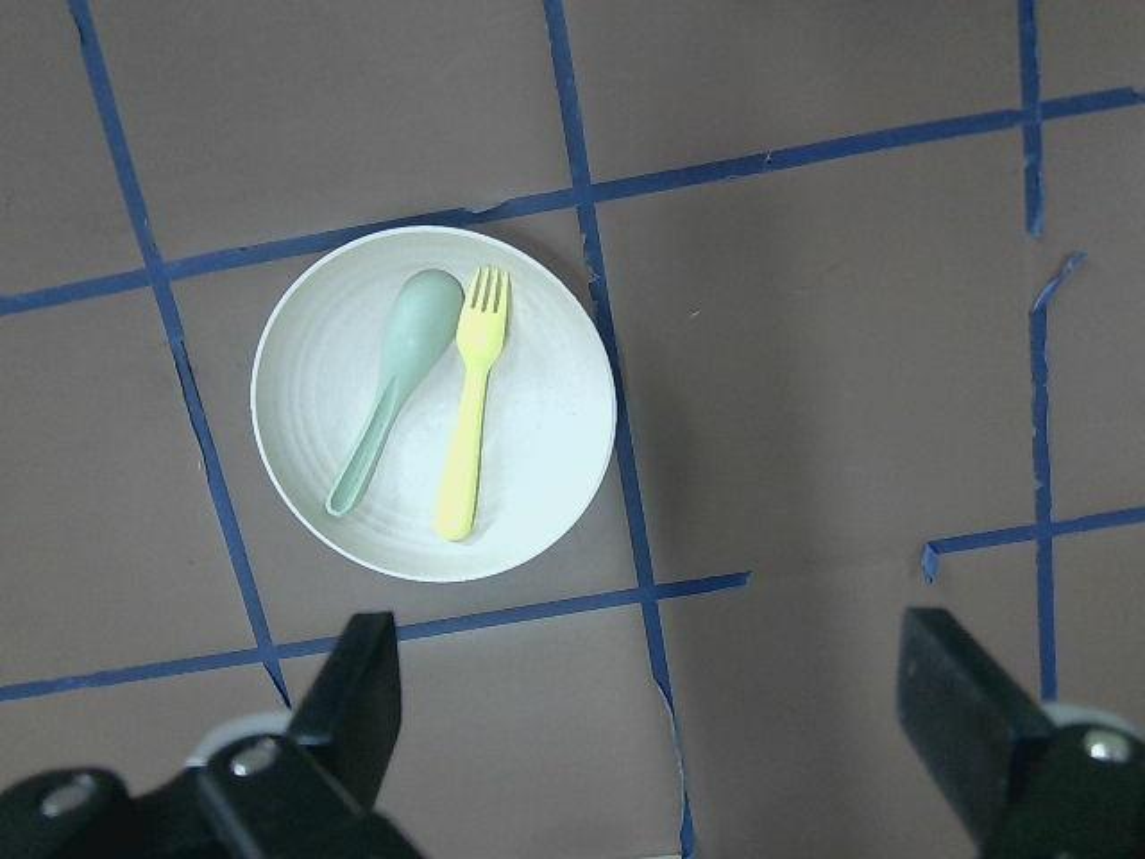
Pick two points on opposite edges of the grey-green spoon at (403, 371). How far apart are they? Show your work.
Actual size ≈ 14.5 cm
Opposite edges: (351, 509), (442, 272)
Size in pixels = sqrt((442 - 351)^2 + (509 - 272)^2) = 254 px
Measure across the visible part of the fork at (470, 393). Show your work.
Actual size ≈ 15.6 cm
Opposite edges: (447, 537), (492, 267)
Size in pixels = sqrt((492 - 447)^2 + (537 - 267)^2) = 274 px
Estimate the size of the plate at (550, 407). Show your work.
Actual size ≈ 19.8 cm
Opposite edges: (251, 404), (614, 404)
Size in pixels = 614 - 251 = 363 px
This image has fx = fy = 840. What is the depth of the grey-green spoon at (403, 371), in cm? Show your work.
Distance from the camera = focal length * actual size / size in pixels = 840 * 14.5 / 254 = 48.0 cm
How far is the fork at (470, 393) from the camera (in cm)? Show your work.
Distance from the camera = focal length * actual size / size in pixels = 840 * 15.6 / 274 = 47.8 cm
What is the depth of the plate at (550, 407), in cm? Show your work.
Distance from the camera = focal length * actual size / size in pixels = 840 * 19.8 / 363 = 45.8 cm
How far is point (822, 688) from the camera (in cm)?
52.5
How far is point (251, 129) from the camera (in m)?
0.443
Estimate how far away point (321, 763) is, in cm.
10.8
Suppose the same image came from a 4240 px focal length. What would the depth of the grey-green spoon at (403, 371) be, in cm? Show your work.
Distance from the camera = focal length * actual size / size in pixels = 4240 * 14.5 / 254 = 242.0 cm
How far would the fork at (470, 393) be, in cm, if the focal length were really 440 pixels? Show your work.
Distance from the camera = focal length * actual size / size in pixels = 440 * 15.6 / 274 = 25.1 cm
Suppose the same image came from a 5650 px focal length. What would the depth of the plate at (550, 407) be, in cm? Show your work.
Distance from the camera = focal length * actual size / size in pixels = 5650 * 19.8 / 363 = 308.2 cm
